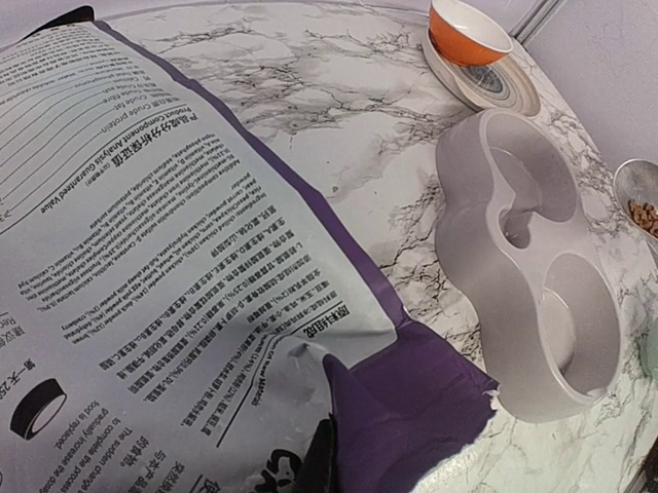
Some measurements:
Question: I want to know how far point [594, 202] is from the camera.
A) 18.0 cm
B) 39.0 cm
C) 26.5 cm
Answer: B)

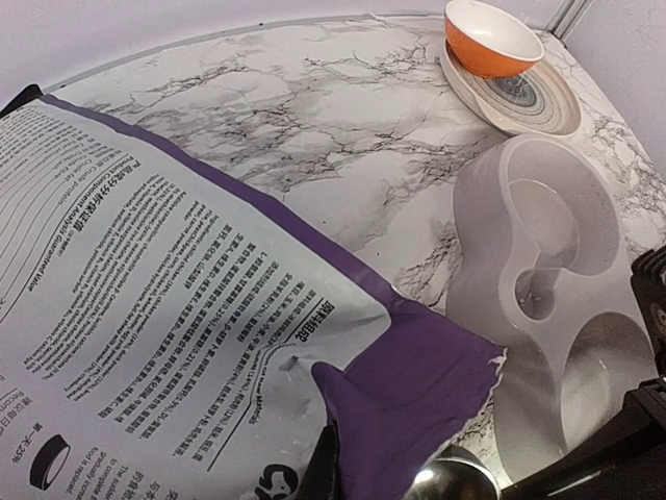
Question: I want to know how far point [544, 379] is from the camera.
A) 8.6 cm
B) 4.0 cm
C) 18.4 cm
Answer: C)

